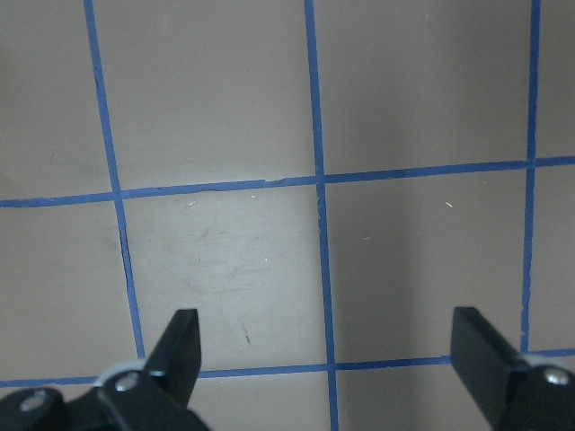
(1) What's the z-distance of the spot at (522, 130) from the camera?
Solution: 471 mm
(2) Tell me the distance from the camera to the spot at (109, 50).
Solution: 464 mm
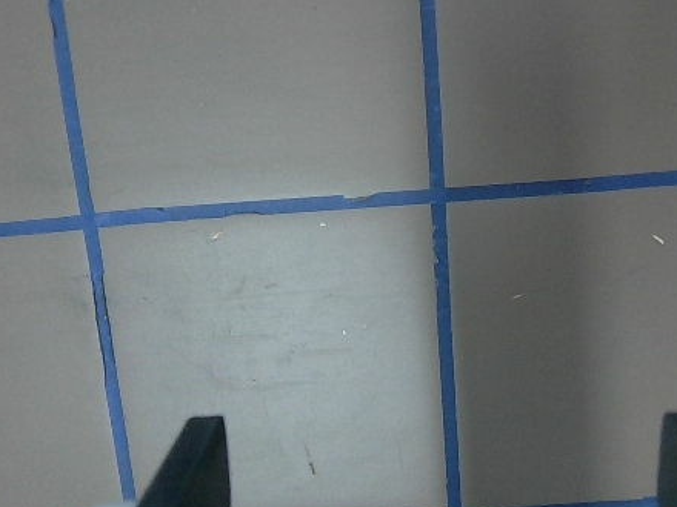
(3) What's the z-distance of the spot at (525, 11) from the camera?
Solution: 453 mm
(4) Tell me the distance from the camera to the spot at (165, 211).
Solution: 501 mm
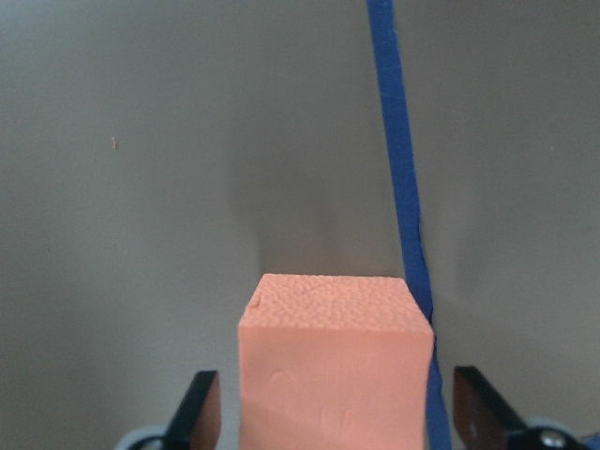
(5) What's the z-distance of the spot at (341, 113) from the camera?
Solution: 175 mm
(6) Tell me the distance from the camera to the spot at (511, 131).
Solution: 174 mm
